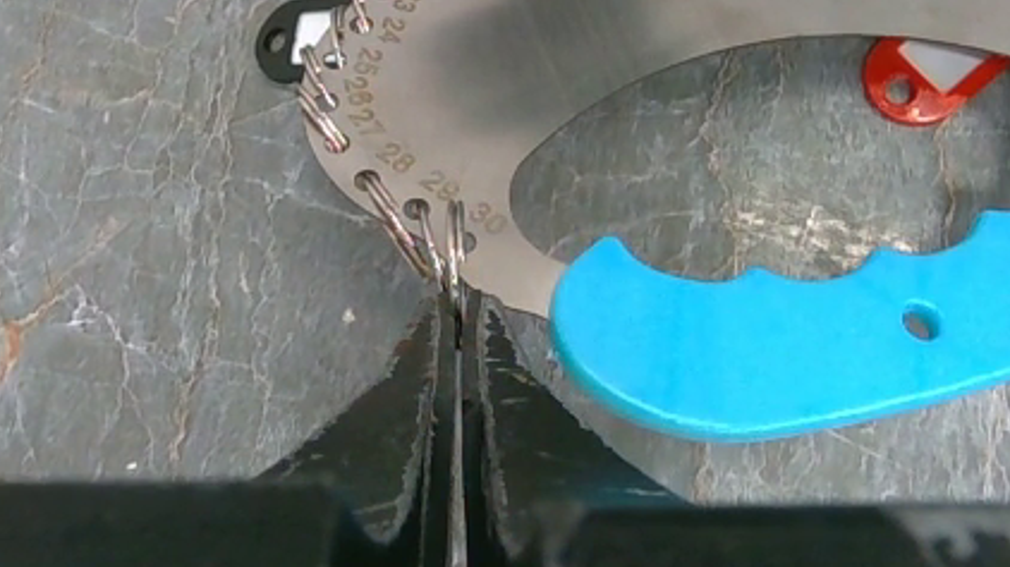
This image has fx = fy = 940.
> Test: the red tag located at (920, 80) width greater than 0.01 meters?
Yes
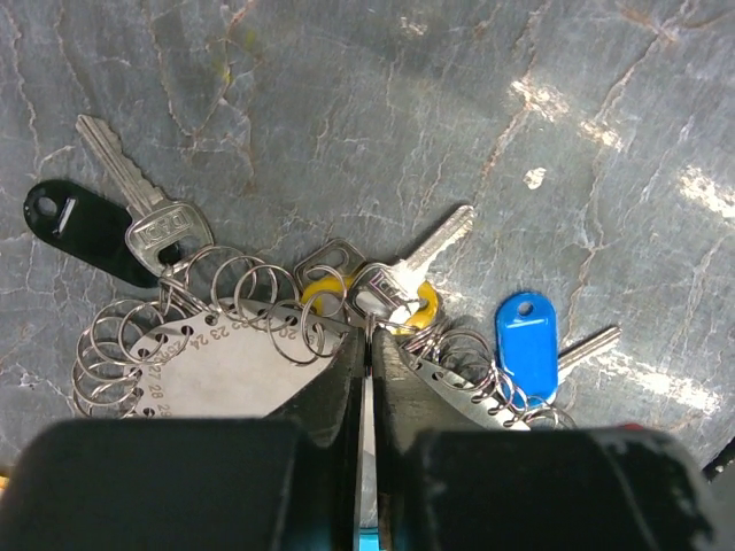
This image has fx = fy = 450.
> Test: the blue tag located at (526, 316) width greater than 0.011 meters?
Yes
